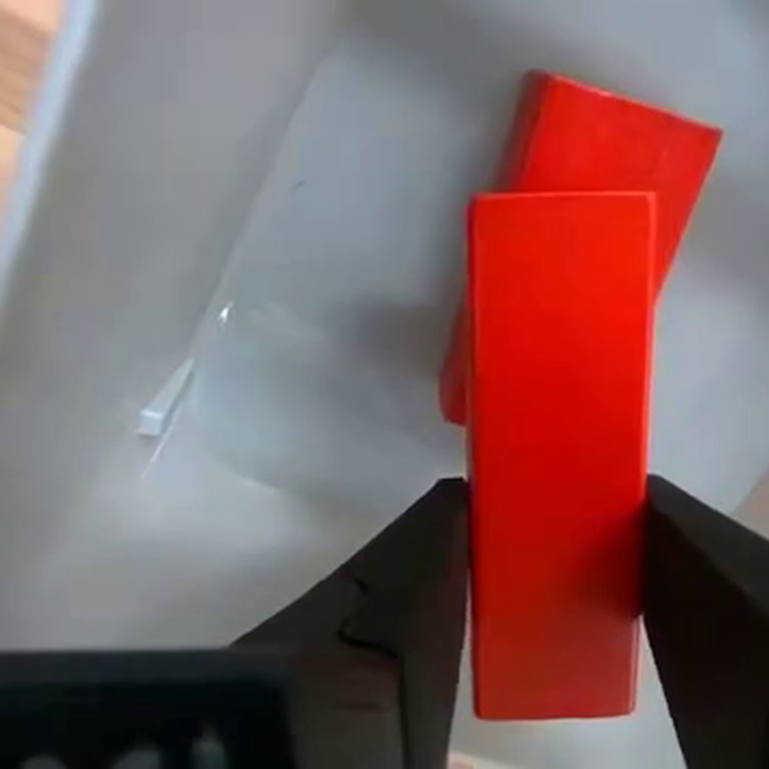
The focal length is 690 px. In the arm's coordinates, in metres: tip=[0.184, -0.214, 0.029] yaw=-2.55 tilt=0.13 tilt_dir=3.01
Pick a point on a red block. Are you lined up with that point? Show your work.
Red block: at (565, 428)
Going straight down, the gripper lands at: (555, 503)
Offset right in the picture ≈ -0.002 m
Offset up in the picture ≈ 0.019 m
Picture right, in the arm's axes = (cos(yaw), sin(yaw)) = (cos(-2.55), sin(-2.55)) = (-0.830, -0.558)
Picture up, in the arm's axes = (-sin(yaw), cos(yaw)) = (0.558, -0.830)
Move = offset right × picture right + offset up × picture up = -0.002 × (-0.830, -0.558) + 0.019 × (0.558, -0.830) = (0.012, -0.015) m
Goal = tip + move = (0.184, -0.214) + (0.012, -0.015) = (0.196, -0.229) m
Distance to move = √(0.012² + (-0.015)²) = 0.019 m
Lined up (within 0.02 m)? 0.019 < 0.02, so yes
